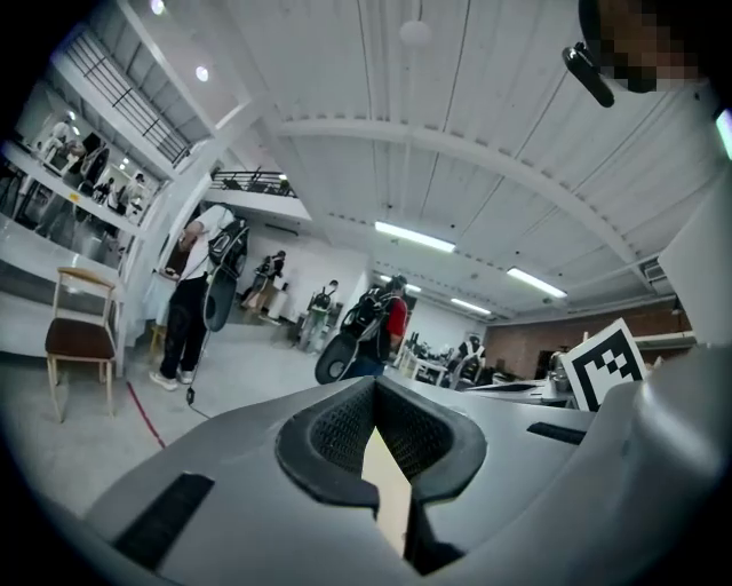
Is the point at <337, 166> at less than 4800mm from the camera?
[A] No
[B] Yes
[B] Yes
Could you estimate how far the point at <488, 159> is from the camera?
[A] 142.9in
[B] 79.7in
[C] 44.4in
[C] 44.4in
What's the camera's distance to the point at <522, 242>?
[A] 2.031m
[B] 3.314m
[A] 2.031m
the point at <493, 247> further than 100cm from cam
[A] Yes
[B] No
[A] Yes
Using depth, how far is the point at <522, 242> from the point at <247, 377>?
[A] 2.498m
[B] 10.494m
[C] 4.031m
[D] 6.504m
[C] 4.031m
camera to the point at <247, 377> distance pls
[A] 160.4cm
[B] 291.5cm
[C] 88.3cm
[A] 160.4cm
